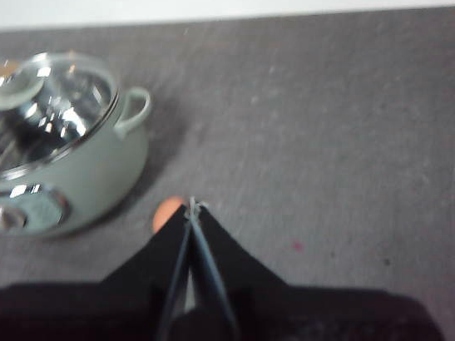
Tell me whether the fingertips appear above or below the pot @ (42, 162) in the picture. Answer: below
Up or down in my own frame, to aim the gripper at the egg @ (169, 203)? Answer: down
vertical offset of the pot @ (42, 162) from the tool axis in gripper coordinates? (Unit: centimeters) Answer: down: 9.1
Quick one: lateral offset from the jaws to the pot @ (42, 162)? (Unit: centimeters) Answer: left: 15.9
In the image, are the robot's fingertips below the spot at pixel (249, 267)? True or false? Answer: false
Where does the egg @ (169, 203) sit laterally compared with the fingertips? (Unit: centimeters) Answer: left: 3.0
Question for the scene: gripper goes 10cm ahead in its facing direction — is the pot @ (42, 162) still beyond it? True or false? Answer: true
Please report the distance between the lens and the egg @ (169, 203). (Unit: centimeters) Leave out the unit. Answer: 44.6
